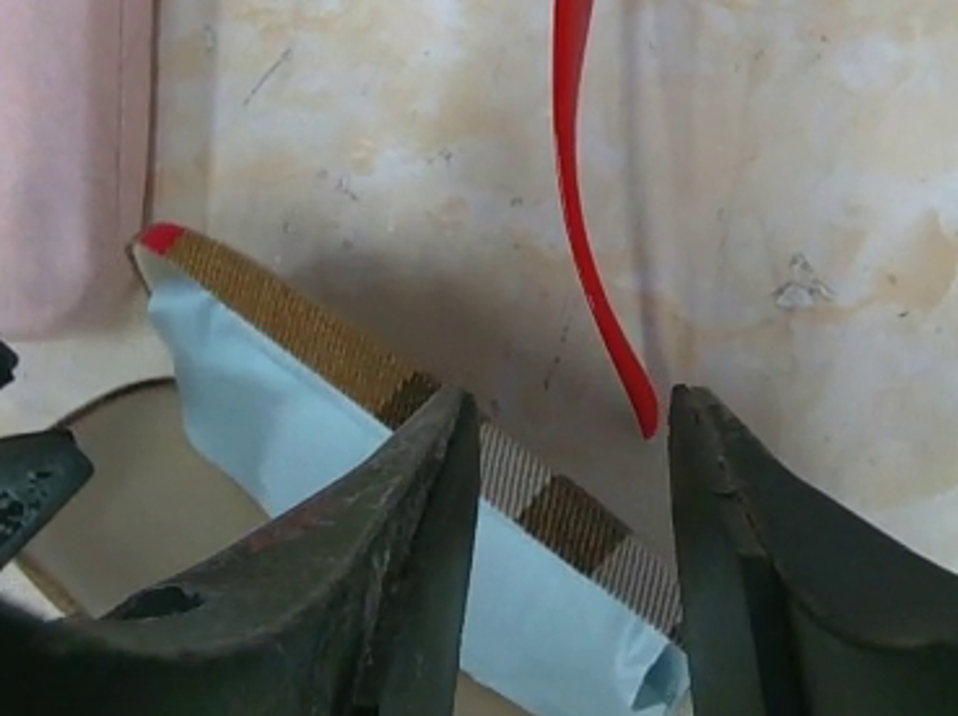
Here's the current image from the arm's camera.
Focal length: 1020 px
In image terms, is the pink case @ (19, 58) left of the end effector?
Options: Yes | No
Yes
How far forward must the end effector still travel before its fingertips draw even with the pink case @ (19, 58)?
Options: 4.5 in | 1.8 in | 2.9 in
4.5 in
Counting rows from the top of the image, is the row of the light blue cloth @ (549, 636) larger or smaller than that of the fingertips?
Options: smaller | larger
larger
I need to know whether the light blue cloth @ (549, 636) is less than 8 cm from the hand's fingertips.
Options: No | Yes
Yes
